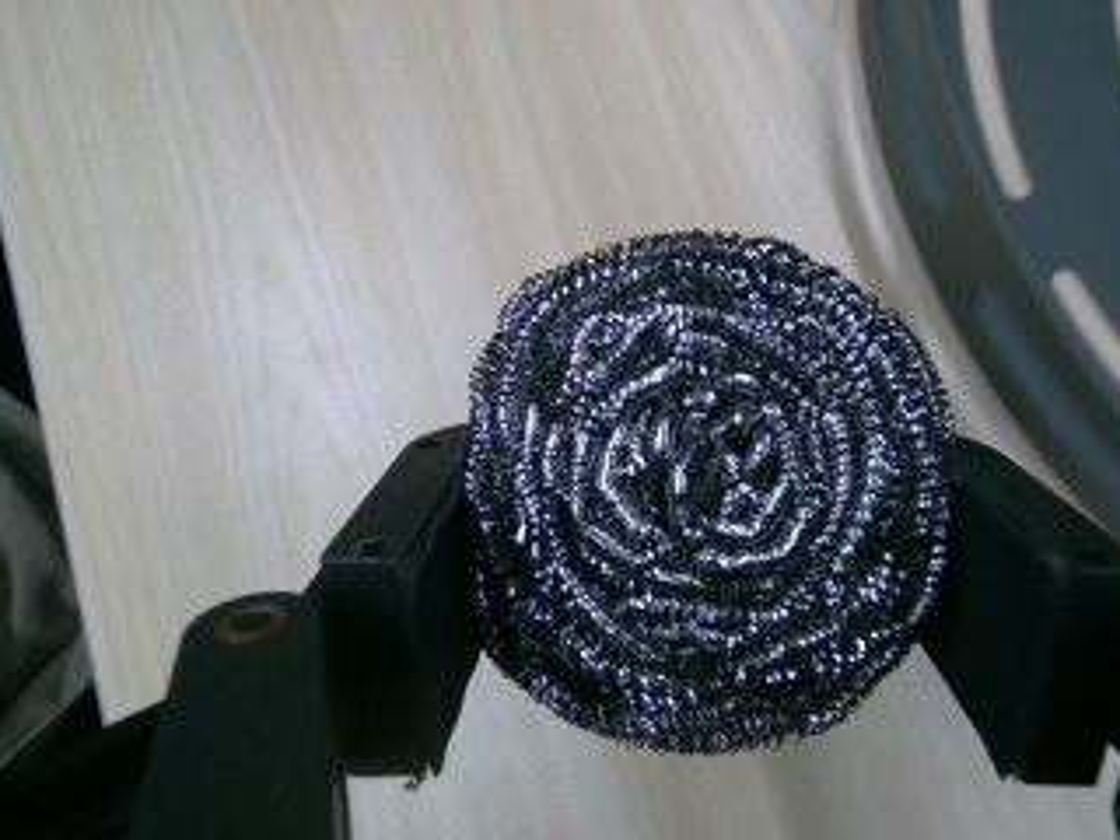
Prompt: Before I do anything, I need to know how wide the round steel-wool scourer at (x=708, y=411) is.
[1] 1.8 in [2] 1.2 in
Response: [1] 1.8 in

